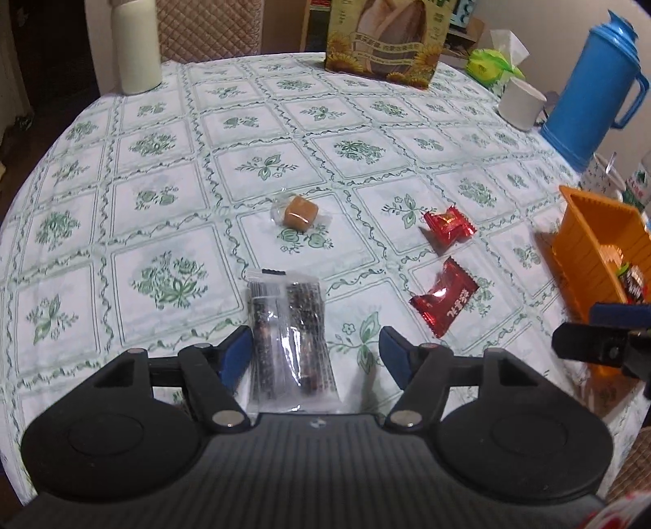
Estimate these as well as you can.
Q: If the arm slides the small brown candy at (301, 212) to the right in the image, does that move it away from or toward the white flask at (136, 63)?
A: away from
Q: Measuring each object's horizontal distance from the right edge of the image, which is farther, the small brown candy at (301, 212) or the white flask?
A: the white flask
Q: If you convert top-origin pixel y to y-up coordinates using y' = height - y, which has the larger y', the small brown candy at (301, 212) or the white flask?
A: the white flask
